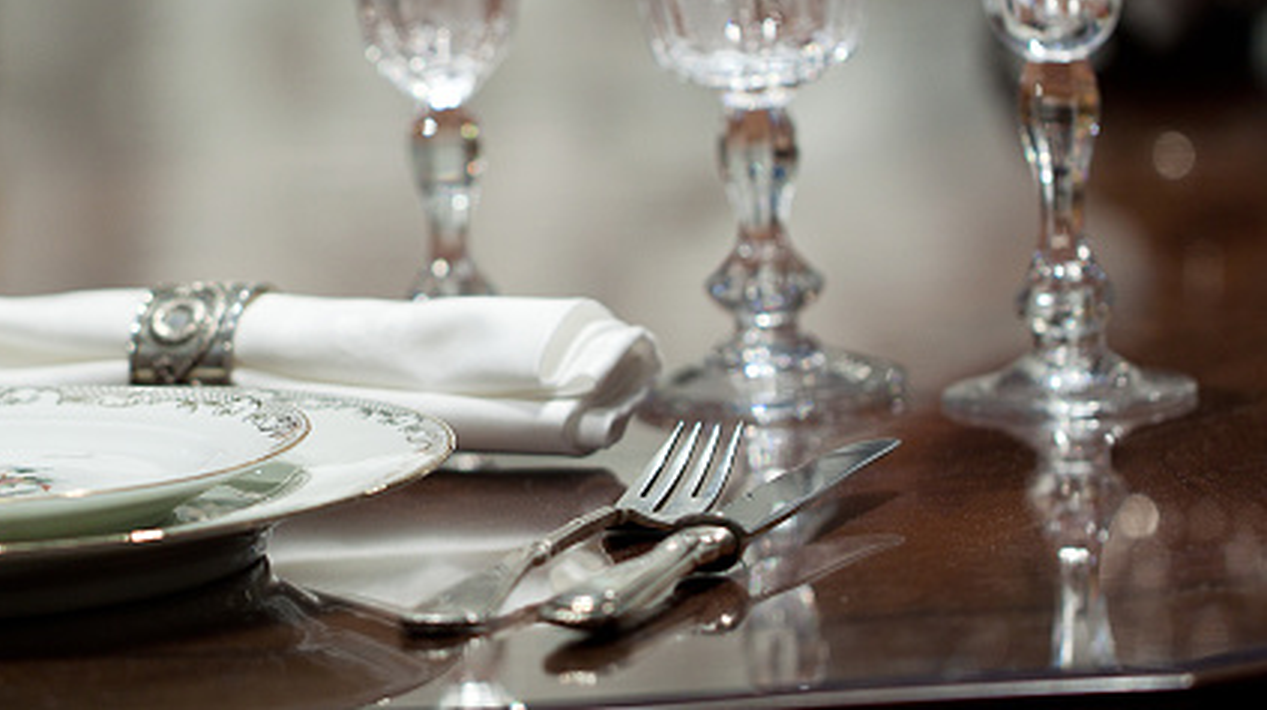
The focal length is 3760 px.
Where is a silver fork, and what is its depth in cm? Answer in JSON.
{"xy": [639, 504], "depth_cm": 94.4}
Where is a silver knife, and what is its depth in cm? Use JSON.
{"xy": [705, 543], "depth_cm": 89.3}
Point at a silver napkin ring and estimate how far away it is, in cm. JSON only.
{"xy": [187, 334], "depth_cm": 110.4}
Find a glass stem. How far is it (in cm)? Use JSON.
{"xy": [1061, 214], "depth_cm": 113.1}
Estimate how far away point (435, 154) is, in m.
1.22
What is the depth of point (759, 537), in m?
0.94
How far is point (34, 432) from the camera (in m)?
0.98
